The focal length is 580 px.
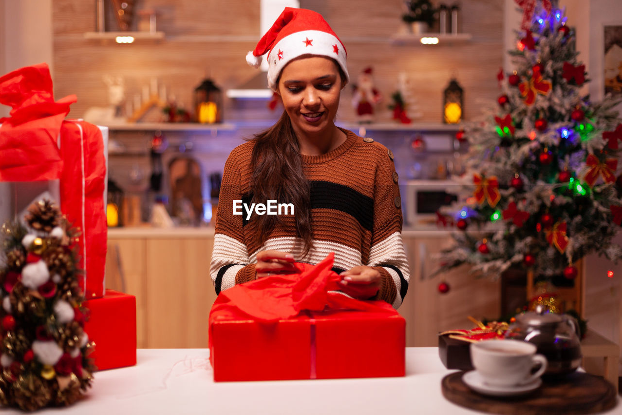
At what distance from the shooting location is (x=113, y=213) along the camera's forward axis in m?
3.36

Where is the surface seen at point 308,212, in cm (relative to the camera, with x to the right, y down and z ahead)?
(0, 1, 117)

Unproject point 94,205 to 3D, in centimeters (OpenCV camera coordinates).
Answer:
(-38, 0, 101)

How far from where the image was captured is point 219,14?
3.67 metres

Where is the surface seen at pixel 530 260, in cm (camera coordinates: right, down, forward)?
(94, 23, 250)

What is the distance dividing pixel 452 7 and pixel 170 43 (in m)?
1.77

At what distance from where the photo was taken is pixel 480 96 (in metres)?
3.70

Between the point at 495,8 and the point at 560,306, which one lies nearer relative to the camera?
the point at 560,306

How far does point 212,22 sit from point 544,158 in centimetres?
224

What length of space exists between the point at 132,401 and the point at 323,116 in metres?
0.63

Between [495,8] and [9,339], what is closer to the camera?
[9,339]

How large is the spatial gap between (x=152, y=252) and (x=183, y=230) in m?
0.20

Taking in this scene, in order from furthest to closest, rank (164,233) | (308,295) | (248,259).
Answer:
(164,233), (248,259), (308,295)

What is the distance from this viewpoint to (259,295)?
3.14ft

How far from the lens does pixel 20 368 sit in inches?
30.9

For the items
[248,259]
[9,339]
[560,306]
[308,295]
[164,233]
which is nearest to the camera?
[9,339]

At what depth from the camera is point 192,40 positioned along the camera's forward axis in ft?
12.0

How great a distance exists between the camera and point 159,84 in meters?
3.69

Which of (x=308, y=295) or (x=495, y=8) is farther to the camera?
(x=495, y=8)

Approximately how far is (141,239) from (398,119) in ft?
5.57

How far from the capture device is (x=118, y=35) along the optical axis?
3.53m

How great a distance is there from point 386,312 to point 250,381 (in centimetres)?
24

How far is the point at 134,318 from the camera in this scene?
3.42 feet
